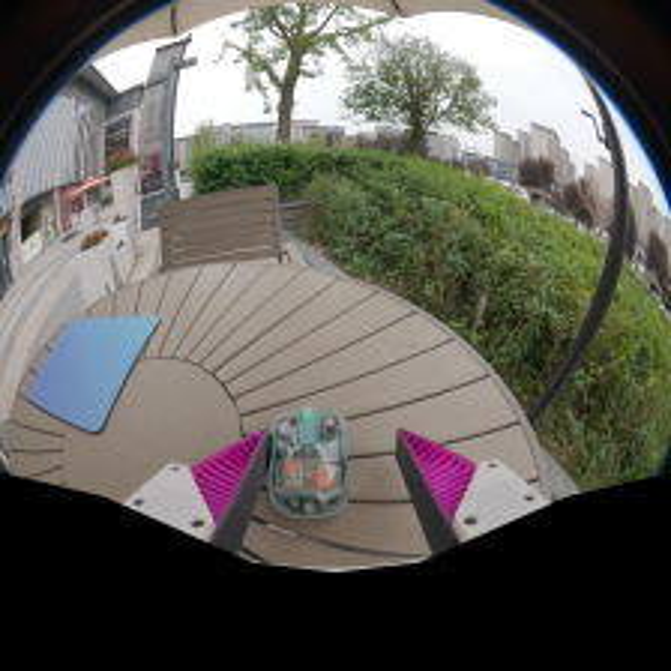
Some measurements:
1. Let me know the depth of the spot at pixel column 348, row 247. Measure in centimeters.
218.6
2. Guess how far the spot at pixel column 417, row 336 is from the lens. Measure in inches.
12.9
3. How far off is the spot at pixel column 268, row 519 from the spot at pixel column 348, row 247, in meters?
2.228
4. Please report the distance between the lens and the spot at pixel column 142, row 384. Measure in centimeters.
23.6
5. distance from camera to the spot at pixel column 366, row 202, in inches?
85.6
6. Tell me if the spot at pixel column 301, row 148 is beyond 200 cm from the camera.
Yes
